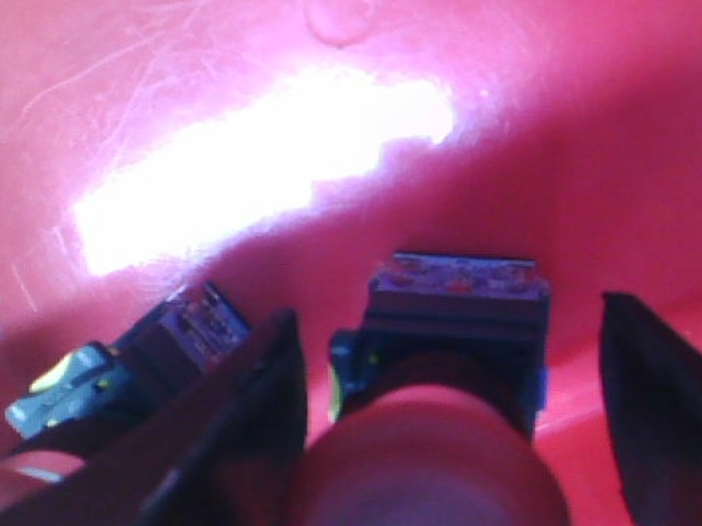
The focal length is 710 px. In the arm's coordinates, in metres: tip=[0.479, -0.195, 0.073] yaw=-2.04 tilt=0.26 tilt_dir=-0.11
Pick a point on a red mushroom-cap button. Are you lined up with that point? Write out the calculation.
Red mushroom-cap button: at (428, 447)
Spot straight below the gripper: (463, 358)
Gap right in the image ~ -0.002 m
Gap up in the image ~ 0.002 m
Image right, in the arm's axes = (cos(yaw), sin(yaw)) = (cos(-2.04), sin(-2.04)) = (-0.452, -0.892)
Image up, in the arm's axes = (-sin(yaw), cos(yaw)) = (0.892, -0.452)
Move = gap right * image right + gap up * image up = -0.002 * (-0.452, -0.892) + 0.002 * (0.892, -0.452) = (0.003, 0.001) m
New position = tip + move = (0.479, -0.195) + (0.003, 0.001) = (0.482, -0.194) m
Length of the move = sqrt(0.003**2 + 0.001**2) = 0.003 m
Lined up (within 0.02 m)? 0.003 < 0.02, so yes
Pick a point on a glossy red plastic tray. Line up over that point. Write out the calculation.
Glossy red plastic tray: at (564, 22)
Spot straight below the gripper: (463, 358)
Gap right in the image ~ 0.019 m
Gap up in the image ~ 0.057 m
Image right, in the arm's axes = (cos(yaw), sin(yaw)) = (cos(-2.04), sin(-2.04)) = (-0.452, -0.892)
Image up, in the arm's axes = (-sin(yaw), cos(yaw)) = (0.892, -0.452)
Move = gap right * image right + gap up * image up = 0.019 * (-0.452, -0.892) + 0.057 * (0.892, -0.452) = (0.042, -0.043) m
New position = tip + move = (0.479, -0.195) + (0.042, -0.043) = (0.521, -0.238) m
Length of the move = sqrt(0.042**2 + (-0.043)**2) = 0.060 m
Lined up to begin with (within 0.02 m)? 0.060 >= 0.02, so no
